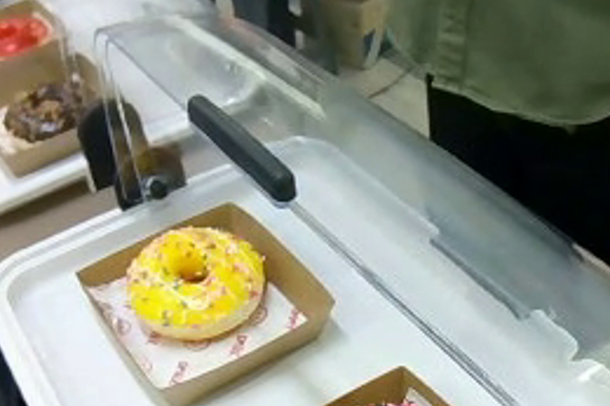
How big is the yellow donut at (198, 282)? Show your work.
Actual size ≈ 9.2 cm
Edge pixels: (127, 283), (263, 283)
Size in the image = 263 - 127 = 136 px
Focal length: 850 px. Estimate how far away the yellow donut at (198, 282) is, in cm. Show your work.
Distance from the camera = focal length × actual size / size in the image = 850 × 9.2 / 136 = 57.5 cm
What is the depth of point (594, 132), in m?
0.69
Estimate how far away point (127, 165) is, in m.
0.62
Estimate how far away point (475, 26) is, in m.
0.66
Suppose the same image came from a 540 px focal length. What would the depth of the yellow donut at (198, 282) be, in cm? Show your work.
Distance from the camera = focal length × actual size / size in the image = 540 × 9.2 / 136 = 36.5 cm
